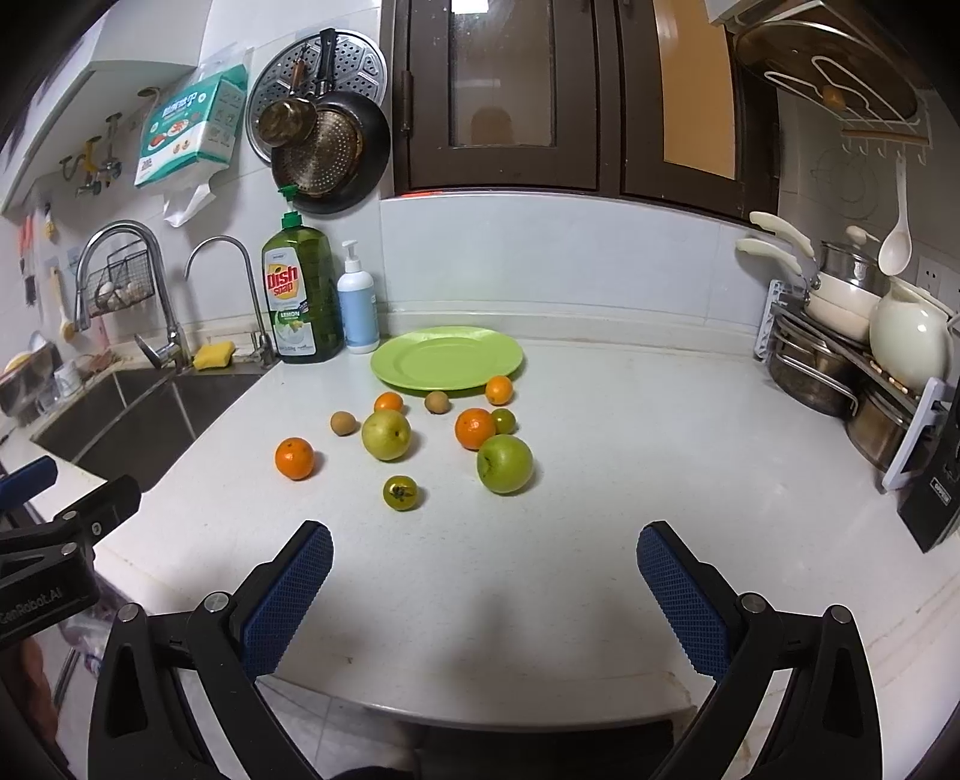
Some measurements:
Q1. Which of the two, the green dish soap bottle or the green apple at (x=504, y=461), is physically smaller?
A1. The green apple.

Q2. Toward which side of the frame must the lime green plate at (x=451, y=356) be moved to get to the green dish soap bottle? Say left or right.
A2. Left.

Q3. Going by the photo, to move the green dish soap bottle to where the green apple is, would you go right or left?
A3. Right.

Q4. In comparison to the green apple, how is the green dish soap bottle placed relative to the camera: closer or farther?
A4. Farther.

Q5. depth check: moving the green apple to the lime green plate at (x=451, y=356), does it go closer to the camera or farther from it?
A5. Farther.

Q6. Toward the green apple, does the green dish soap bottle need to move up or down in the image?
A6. Down.

